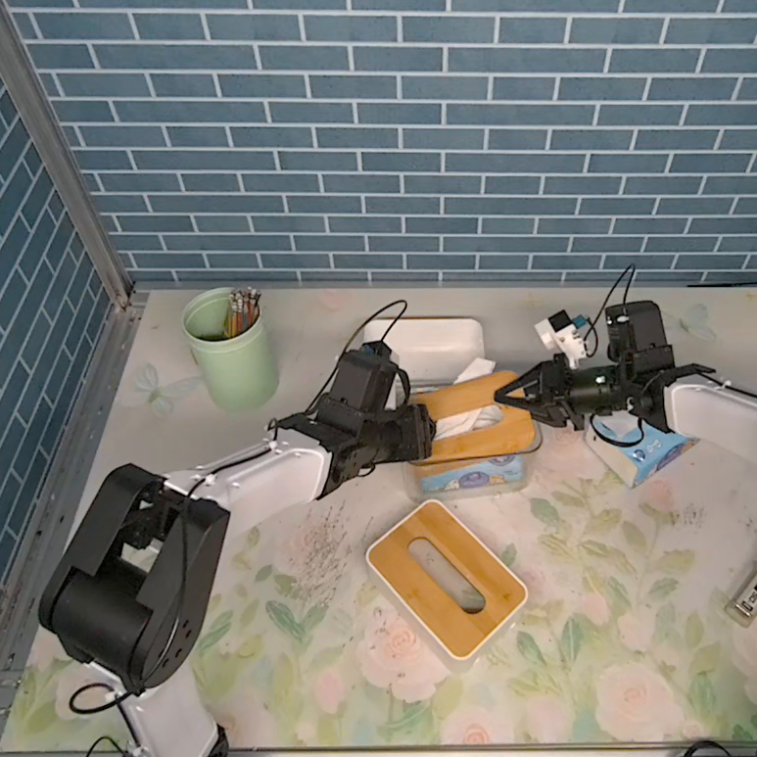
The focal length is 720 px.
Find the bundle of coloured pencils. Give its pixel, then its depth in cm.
(243, 305), 95.8 cm
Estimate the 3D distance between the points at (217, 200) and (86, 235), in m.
0.23
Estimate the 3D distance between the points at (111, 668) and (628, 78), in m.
0.90
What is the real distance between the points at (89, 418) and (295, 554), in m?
0.42
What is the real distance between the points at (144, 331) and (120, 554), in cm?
70.9
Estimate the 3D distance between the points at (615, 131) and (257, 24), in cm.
51.1
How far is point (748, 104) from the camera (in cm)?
100.8
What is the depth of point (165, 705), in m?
0.56
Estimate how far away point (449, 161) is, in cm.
108.2
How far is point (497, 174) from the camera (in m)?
1.10
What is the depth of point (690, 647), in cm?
85.9
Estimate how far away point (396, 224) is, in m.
1.17
